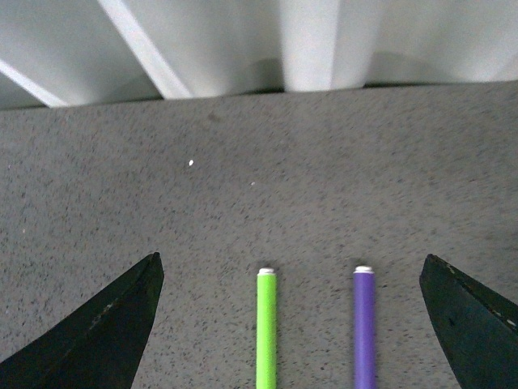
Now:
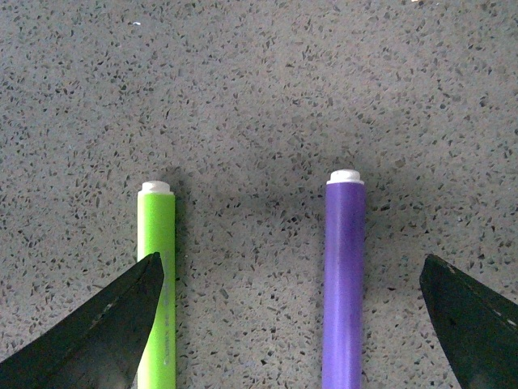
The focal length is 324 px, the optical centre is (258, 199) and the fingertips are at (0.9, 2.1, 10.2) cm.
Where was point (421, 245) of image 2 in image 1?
[405, 306]
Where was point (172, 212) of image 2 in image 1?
[275, 284]
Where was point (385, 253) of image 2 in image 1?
[386, 310]
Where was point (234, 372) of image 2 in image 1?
[306, 374]
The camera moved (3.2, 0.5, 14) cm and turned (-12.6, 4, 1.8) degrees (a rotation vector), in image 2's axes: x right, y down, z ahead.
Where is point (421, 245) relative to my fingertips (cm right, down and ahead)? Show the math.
Same point in image 1: (405, 306)
Lens distortion: small
Corrected for the turn = (405, 306) rotated by (12.6, -4, -1.8) degrees = (375, 225)
Shift in x = 375 - 421 = -46 px
Pixels from centre = 375 - 258 = 117 px
Depth = (focal length · move right - pixels from centre · move ahead) / shift = (324 · 3.2 - 117 · 14) / (-46) = (1036.8 - 1638) / (-46) = -601.2 / (-46) = 13.1 cm
Right of the camera = (x - centre x) · depth / focal length = (421 - 258) · 13.1 / 324 = 6.6 cm
Down from the camera = (y - centre y) · depth / focal length = (245 - 199) · 13.1 / 324 = 1.9 cm
From the fingertips = (right, down, depth) - fingertips = (6.6, 1.9, 13.1) - (0.9, 2.1, 10.2) = (5.7, -0.2, 2.9) cm
Between the fingers? no
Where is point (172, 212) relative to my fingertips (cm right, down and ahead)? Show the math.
Same point in image 1: (275, 284)
Lens distortion: small
Corrected for the turn = (275, 284) rotated by (12.6, -4, -1.8) degrees = (254, 211)
Shift in x = 254 - 172 = 82 px
Pixels from centre = 254 - 258 = -4 px
Depth = (focal length · move right - pixels from centre · move ahead) / shift = (324 · 3.2 - (-4) · 14) / 82 = (1036.8 - (-56)) / 82 = 1092.8 / 82 = 13.3 cm
Right of the camera = (x - centre x) · depth / focal length = (172 - 258) · 13.3 / 324 = -3.5 cm
Down from the camera = (y - centre y) · depth / focal length = (212 - 199) · 13.3 / 324 = 0.5 cm
From the fingertips = (right, down, depth) - fingertips = (-3.5, 0.5, 13.3) - (0.9, 2.1, 10.2) = (-4.4, -1.6, 3.1) cm
Between the fingers? no
